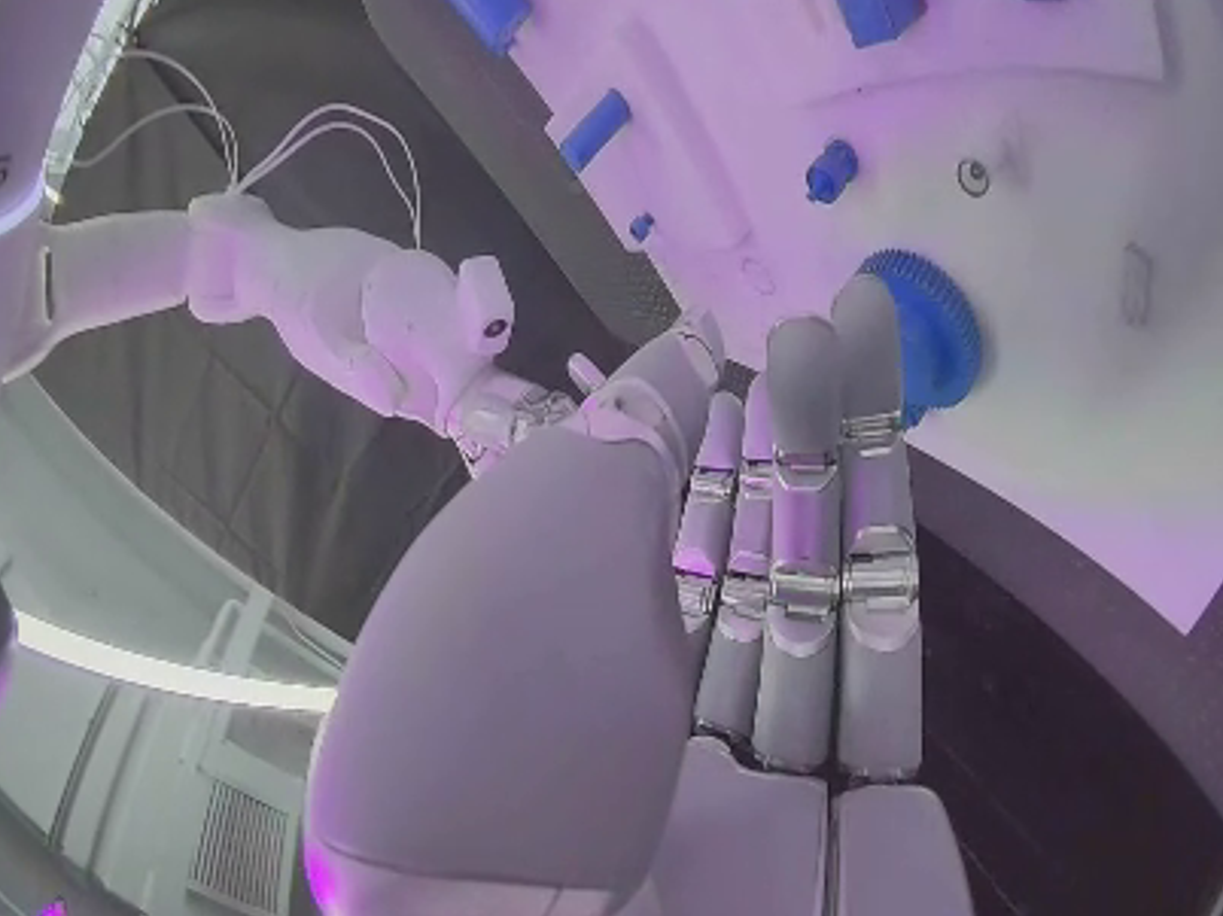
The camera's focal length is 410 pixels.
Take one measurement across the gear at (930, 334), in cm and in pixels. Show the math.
Actual size ≈ 5.4 cm
Endpoints: (905, 249), (953, 407)
Apparent size = √((953 - 905)² + (407 - 249)²) = 165 px
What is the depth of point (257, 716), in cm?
154.0
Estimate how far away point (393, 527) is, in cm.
119.4
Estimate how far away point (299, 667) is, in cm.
202.0
